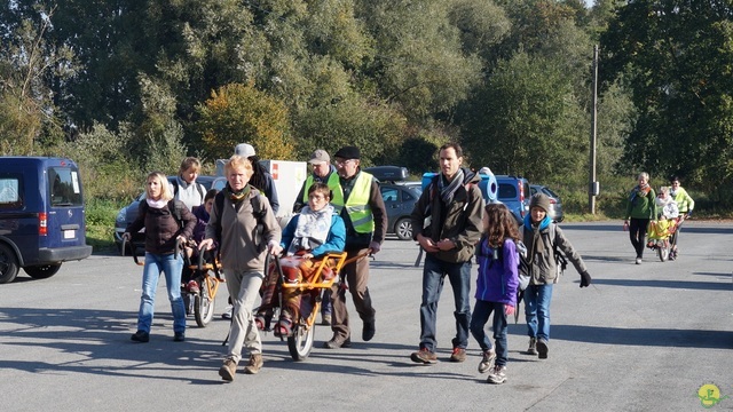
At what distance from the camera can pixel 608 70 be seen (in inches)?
2084

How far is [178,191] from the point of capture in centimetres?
1152

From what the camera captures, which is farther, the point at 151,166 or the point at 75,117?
the point at 75,117

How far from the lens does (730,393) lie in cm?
808

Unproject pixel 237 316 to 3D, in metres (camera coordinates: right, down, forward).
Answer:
(-1.07, 0.92, 8.34)

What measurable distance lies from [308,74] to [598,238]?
26.9 metres

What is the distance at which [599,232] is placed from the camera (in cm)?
3238

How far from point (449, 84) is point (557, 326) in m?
51.8

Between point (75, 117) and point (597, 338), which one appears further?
point (75, 117)

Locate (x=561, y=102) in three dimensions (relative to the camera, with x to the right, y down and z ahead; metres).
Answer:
(10.49, -5.57, 53.81)

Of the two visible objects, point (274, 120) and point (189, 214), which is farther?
point (274, 120)

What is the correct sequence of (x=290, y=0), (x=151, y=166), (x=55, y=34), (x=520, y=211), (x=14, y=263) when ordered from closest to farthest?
1. (x=14, y=263)
2. (x=520, y=211)
3. (x=151, y=166)
4. (x=290, y=0)
5. (x=55, y=34)

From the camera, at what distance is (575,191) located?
52125 mm

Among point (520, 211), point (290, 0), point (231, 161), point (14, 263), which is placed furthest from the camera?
point (290, 0)

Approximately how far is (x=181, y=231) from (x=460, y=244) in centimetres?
306

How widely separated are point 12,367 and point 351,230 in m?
3.34

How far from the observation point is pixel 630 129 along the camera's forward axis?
214 feet

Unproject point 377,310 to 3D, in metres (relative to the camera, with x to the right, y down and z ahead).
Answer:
(0.14, 1.34, 12.85)

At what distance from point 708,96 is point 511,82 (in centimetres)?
1048

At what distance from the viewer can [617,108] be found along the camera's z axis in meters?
64.1

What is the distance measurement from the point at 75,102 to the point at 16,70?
12569mm

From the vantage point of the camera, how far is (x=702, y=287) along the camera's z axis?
52.8 feet

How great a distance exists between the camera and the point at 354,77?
61062 mm
